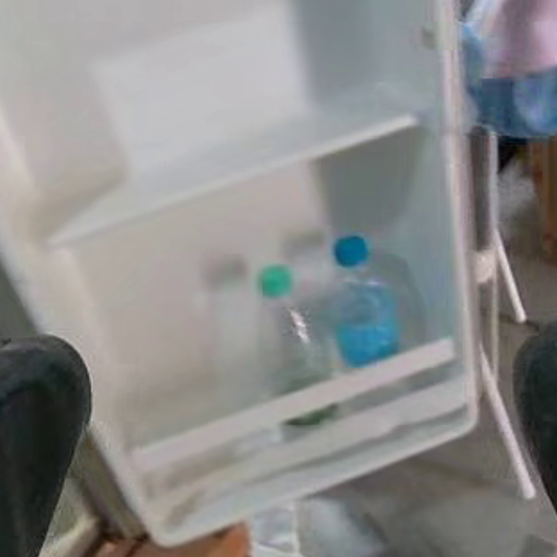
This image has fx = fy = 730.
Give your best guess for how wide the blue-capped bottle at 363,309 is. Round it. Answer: Approx. 6 cm
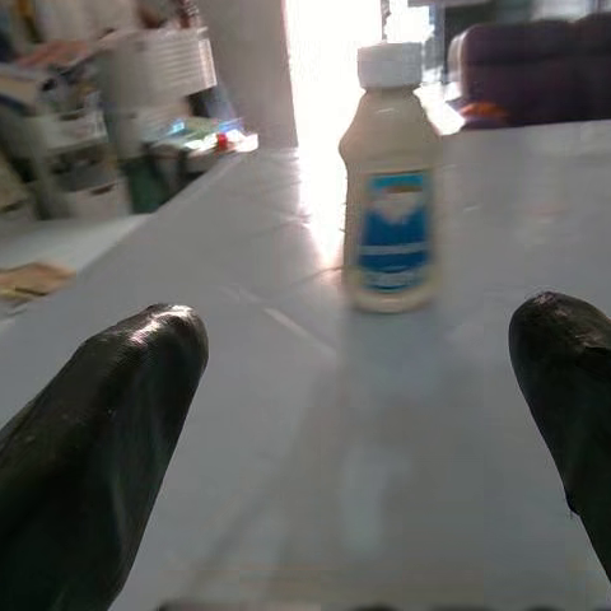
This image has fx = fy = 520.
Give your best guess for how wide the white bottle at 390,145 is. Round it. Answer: Approx. 5 cm
